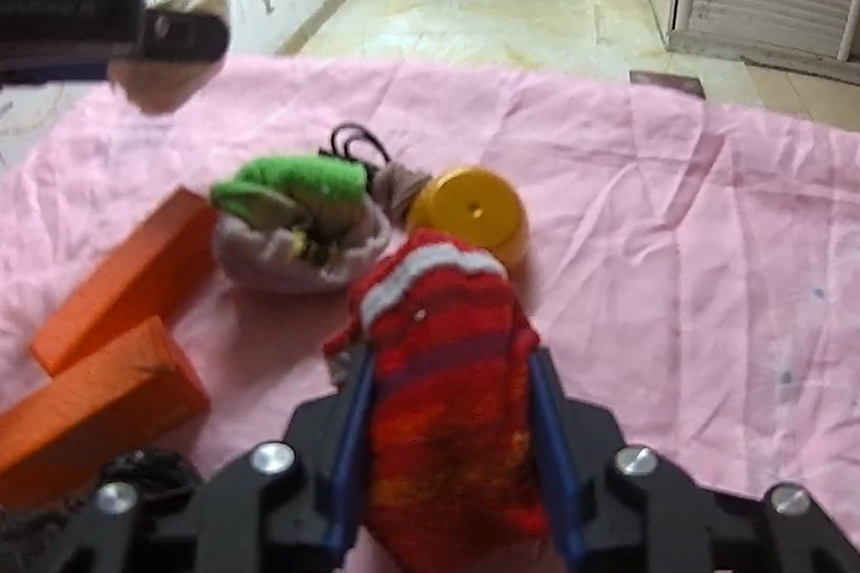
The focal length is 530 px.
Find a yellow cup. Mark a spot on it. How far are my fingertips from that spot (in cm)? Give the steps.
Where the fingertips would meet: pixel (456, 383), depth ≈ 12.9 cm
Yellow cup: pixel (467, 212), depth ≈ 16.4 cm
Ahead = object depth - fingertip depth = 16.4 - 12.9 = 3.5 cm
Right of the fingertips ≈ 0.4 cm
Down from the fingertips ≈ -4.5 cm
Total distance = sqrt(ahead^2 + right^2 + down^2) = sqrt(3.5^2 + 0.4^2 + (-4.5)^2) = 5.7 cm
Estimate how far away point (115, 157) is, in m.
0.252
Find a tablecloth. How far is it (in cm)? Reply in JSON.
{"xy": [740, 256], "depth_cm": 17.0}
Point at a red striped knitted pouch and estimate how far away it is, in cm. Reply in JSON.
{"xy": [443, 409], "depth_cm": 9.9}
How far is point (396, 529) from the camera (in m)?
0.092
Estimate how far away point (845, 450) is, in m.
0.117
